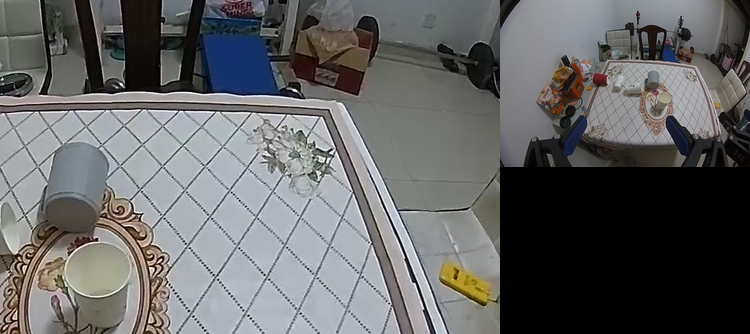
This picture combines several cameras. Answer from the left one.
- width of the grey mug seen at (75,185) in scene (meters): 0.081
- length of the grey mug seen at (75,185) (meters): 0.129
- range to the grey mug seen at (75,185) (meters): 0.605
